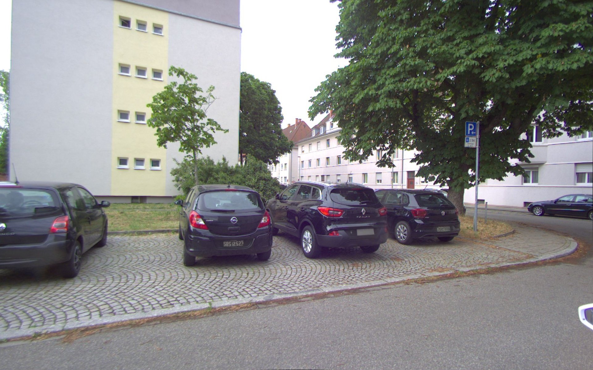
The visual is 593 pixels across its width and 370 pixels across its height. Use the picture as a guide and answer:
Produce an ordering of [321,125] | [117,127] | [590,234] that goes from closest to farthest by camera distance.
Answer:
[590,234] → [117,127] → [321,125]

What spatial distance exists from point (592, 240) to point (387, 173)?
97.7 ft

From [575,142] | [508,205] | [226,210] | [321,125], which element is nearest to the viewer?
[226,210]

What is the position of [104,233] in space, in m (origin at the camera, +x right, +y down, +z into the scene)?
(-5.10, 1.18, 7.98)

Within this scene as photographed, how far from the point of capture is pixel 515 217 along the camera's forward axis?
16297 millimetres

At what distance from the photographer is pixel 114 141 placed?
60.6 feet

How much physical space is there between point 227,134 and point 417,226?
16.3m

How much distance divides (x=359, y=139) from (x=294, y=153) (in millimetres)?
58590

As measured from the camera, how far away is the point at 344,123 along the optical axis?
42.2ft

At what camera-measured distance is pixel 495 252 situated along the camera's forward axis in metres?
7.21

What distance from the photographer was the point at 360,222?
20.5ft

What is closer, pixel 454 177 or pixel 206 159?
pixel 454 177

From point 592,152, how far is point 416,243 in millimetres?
21114

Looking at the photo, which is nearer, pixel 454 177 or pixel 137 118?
pixel 454 177

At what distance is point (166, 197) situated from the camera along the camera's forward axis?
65.4 ft

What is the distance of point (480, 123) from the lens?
11881 mm

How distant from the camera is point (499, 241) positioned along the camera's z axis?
27.6 ft

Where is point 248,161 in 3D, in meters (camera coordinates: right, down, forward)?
(-3.24, -1.60, 19.55)

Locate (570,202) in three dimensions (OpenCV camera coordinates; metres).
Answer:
(16.29, 0.90, 18.23)

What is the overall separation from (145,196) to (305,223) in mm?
15875

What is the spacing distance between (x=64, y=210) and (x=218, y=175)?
1309cm

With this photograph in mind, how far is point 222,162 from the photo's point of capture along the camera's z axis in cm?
1874

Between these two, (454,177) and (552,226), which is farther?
(552,226)
